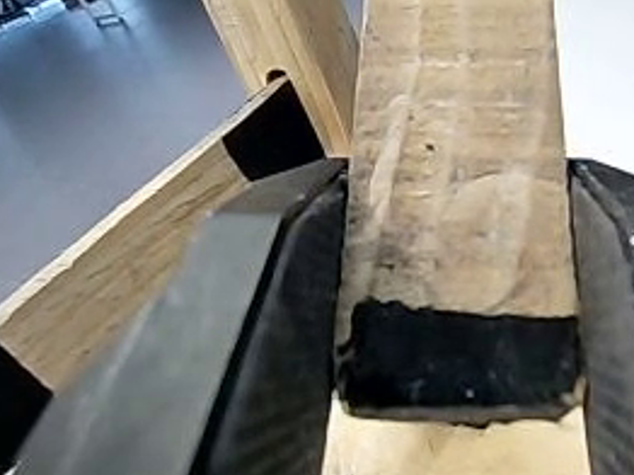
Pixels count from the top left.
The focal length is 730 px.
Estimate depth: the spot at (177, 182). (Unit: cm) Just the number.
17.6

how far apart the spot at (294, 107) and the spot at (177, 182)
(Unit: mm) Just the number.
38

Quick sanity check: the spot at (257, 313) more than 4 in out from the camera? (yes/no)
no

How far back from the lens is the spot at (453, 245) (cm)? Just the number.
9.1

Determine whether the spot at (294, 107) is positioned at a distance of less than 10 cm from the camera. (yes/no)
no

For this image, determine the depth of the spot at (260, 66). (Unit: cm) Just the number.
20.0

